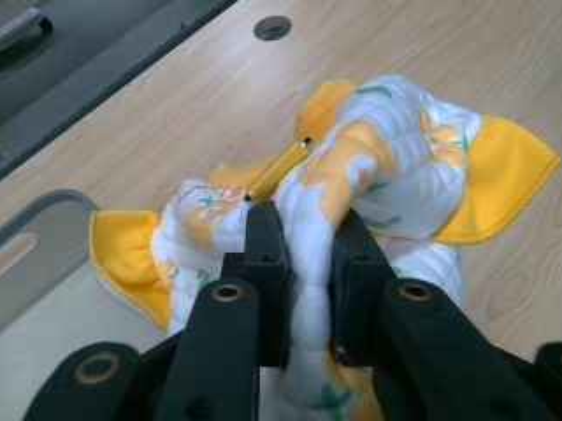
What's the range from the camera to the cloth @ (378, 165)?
about 9.7 centimeters
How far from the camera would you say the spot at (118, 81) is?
about 137.6 centimeters
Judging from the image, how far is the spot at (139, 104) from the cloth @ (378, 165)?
about 42.4 centimeters
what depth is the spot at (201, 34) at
about 49.9 centimeters
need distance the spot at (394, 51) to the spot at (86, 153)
about 36.9 centimeters
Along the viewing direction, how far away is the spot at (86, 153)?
about 42.9 centimeters
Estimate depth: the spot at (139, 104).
about 45.3 centimeters
